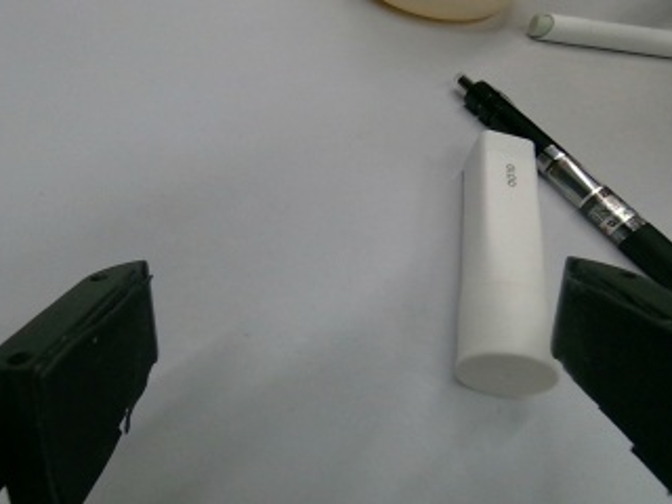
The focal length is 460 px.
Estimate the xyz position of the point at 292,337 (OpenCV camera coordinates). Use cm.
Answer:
(-1.2, 2.4, 13.0)

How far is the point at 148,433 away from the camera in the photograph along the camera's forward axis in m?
0.109

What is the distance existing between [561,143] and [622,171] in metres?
0.026

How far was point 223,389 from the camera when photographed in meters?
0.118

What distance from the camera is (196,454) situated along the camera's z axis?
0.108 meters

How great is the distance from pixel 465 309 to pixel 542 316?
0.019 metres

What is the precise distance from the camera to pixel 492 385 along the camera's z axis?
4.92 inches

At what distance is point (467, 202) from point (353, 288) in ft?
0.167

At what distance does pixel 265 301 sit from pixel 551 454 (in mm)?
87

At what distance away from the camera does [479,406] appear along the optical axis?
127 mm

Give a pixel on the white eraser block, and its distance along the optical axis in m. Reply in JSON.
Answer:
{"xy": [500, 276], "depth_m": 0.127}

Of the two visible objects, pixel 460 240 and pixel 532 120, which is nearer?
pixel 460 240

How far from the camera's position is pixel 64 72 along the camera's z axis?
0.578 feet

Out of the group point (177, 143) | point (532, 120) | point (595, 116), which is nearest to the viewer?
point (177, 143)

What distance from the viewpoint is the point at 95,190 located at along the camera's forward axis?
0.481ft

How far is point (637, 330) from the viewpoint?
0.253ft

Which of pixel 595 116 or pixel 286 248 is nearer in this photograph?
pixel 286 248

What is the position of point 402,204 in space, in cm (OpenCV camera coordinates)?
(2.3, -1.7, 16.5)
